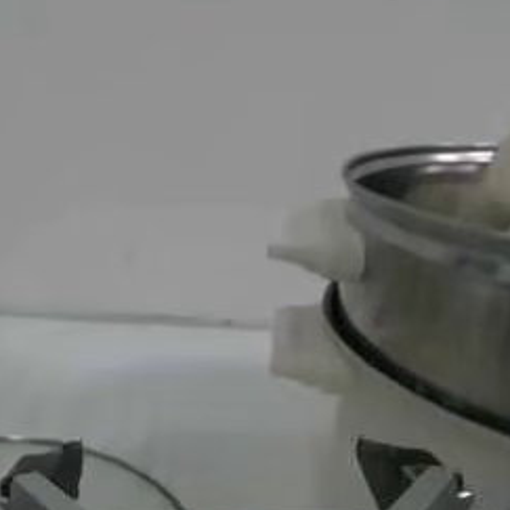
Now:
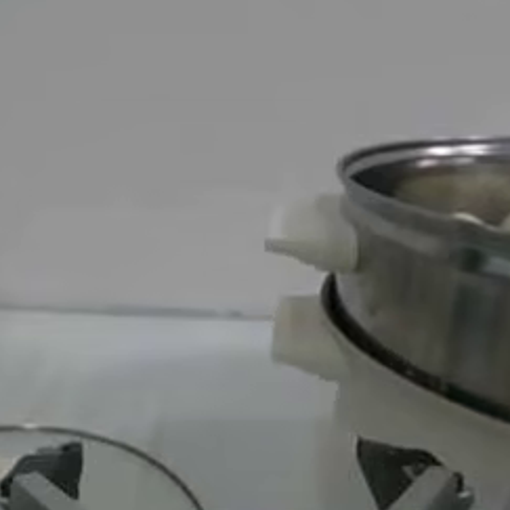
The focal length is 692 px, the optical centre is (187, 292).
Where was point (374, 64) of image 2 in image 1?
[373, 69]
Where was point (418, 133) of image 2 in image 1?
[424, 138]
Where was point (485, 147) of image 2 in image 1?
[492, 155]
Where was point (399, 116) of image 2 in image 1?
[397, 123]
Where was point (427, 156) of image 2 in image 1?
[433, 162]
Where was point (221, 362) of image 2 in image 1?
[213, 371]
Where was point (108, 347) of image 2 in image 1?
[96, 355]
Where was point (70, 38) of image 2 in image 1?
[62, 37]
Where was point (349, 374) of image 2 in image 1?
[352, 385]
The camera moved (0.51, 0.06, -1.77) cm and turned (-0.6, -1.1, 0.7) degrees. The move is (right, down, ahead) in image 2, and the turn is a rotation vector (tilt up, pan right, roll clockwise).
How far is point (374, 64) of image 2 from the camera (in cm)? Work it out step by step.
Same point in image 1: (373, 69)
Lens distortion: small
Corrected for the turn = (373, 69) rotated by (0.6, 1.1, -0.7) degrees = (385, 57)
Parallax in x = 385 - 374 = 11 px
Pixels from centre = 385 - 187 = 198 px
Depth = (focal length * move right - pixels from centre * move ahead) / parallax = (692 * 0.51 - 198 * (-1.77)) / 11 = (352.92 - (-350.46)) / 11 = 703.38 / 11 = 63.9 cm
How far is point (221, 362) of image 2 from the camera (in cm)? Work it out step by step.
Same point in image 1: (213, 371)
Lens distortion: small
Corrected for the turn = (213, 371) rotated by (0.6, 1.1, -0.7) degrees = (227, 363)
Parallax in x = 227 - 221 = 6 px, too small to triangulate
Estimated depth ~ 63.7 cm
